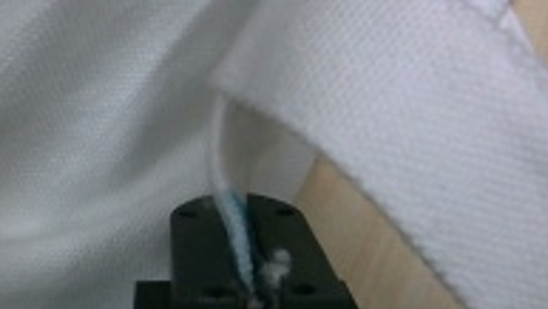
**Tell me how far into the scene the spot at (285, 165) sits, measured from the camera. Use a full sentence.**
The picture puts the spot at (285, 165) at a depth of 11.3 cm.

**What's the depth to the spot at (183, 100)? Use a full sentence.**
The camera's distance to the spot at (183, 100) comes out to 11.8 cm.

**distance camera the spot at (353, 273)
Use a full sentence.**
The distance between the lens and the spot at (353, 273) is 10.1 cm.

